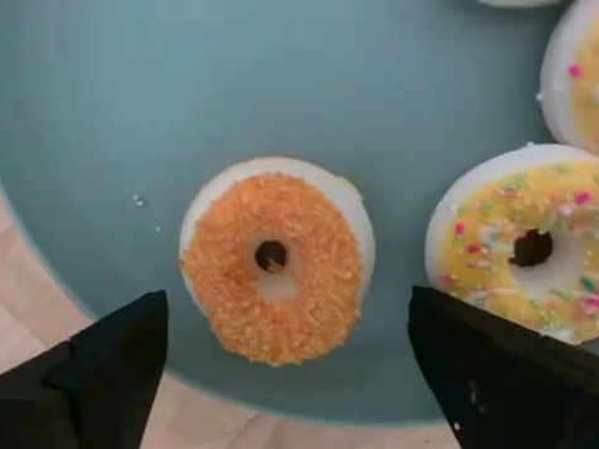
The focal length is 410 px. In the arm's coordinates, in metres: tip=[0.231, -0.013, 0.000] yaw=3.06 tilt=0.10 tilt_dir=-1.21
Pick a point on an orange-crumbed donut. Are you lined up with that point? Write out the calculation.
Orange-crumbed donut: at (273, 258)
Spot straight below the gripper: (284, 289)
Gap right in the image ~ -0.003 m
Gap up in the image ~ 0.009 m
Image right, in the arm's axes = (cos(yaw), sin(yaw)) = (cos(3.06), sin(3.06)) = (-0.997, 0.082)
Image up, in the arm's axes = (-sin(yaw), cos(yaw)) = (-0.082, -0.997)
Move = gap right * image right + gap up * image up = -0.003 * (-0.997, 0.082) + 0.009 * (-0.082, -0.997) = (0.002, -0.009) m
New position = tip + move = (0.231, -0.013) + (0.002, -0.009) = (0.233, -0.022) m
Length of the move = sqrt(0.002**2 + (-0.009)**2) = 0.009 m
Lined up (within 0.02 m)? 0.009 < 0.02, so yes
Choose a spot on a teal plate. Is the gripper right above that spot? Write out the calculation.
Teal plate: at (156, 76)
Spot straight below the gripper: (284, 289)
Gap right in the image ~ -0.038 m
Gap up in the image ~ 0.060 m
Image right, in the arm's axes = (cos(yaw), sin(yaw)) = (cos(3.06), sin(3.06)) = (-0.997, 0.082)
Image up, in the arm's axes = (-sin(yaw), cos(yaw)) = (-0.082, -0.997)
Move = gap right * image right + gap up * image up = -0.038 * (-0.997, 0.082) + 0.060 * (-0.082, -0.997) = (0.033, -0.063) m
New position = tip + move = (0.231, -0.013) + (0.033, -0.063) = (0.264, -0.076) m
Length of the move = sqrt(0.033**2 + (-0.063)**2) = 0.071 m
Lined up (within 0.02 m)? 0.071 >= 0.02, so no
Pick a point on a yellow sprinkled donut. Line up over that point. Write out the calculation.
Yellow sprinkled donut: at (533, 256)
Spot straight below the gripper: (284, 289)
Gap right in the image ~ 0.068 m
Gap up in the image ~ 0.011 m
Image right, in the arm's axes = (cos(yaw), sin(yaw)) = (cos(3.06), sin(3.06)) = (-0.997, 0.082)
Image up, in the arm's axes = (-sin(yaw), cos(yaw)) = (-0.082, -0.997)
Move = gap right * image right + gap up * image up = 0.068 * (-0.997, 0.082) + 0.011 * (-0.082, -0.997) = (-0.069, -0.005) m
New position = tip + move = (0.231, -0.013) + (-0.069, -0.005) = (0.162, -0.018) m
Length of the move = sqrt((-0.069)**2 + (-0.005)**2) = 0.069 m
Lined up already (within 0.02 m)? 0.069 >= 0.02, so no
